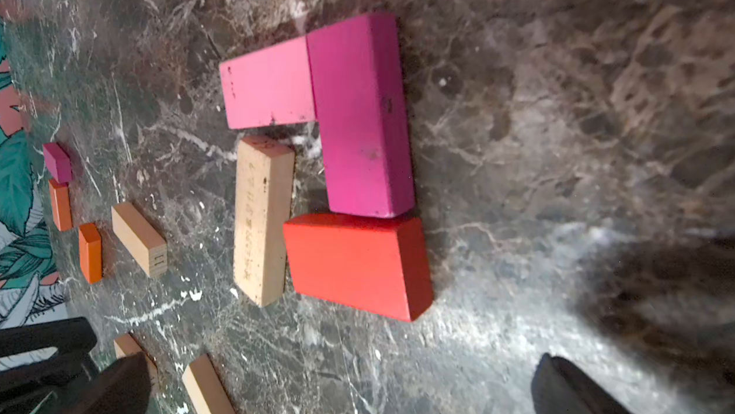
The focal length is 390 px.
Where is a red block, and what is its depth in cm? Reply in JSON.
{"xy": [355, 259], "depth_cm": 14.0}
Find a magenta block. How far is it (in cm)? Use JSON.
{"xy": [351, 49], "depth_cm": 12.5}
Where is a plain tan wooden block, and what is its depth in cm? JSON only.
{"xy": [266, 159], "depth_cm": 16.8}
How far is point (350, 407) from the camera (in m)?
0.181
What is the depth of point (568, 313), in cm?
10.7
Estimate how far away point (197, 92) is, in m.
0.229
